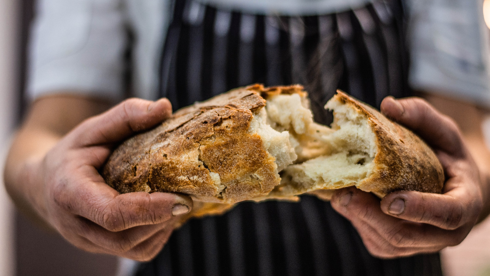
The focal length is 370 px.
Prompt: the loaf of bread at x=273, y=150 further than 0.43 meters from cam
Reply YES or NO.
Response: NO.

Prompt: Depth estimate for the spot at x=130, y=181, please. Answer in m. Use a full sentence.
Response: The distance between the camera and the spot at x=130, y=181 comes out to 0.279 meters.

Prompt: At what distance from the camera does the spot at x=391, y=157 appear? Answer in m. Use a full sentence.
Response: The spot at x=391, y=157 appears at a camera distance of 0.265 meters.

Prompt: From the camera, how far is the spot at x=353, y=172? Answer in m. Use a full sentence.
Response: From where the picture was taken, the spot at x=353, y=172 is about 0.272 meters away.

Prompt: The spot at x=96, y=188 is less than 0.4 meters from camera, true? Reply YES or NO.
Response: YES.

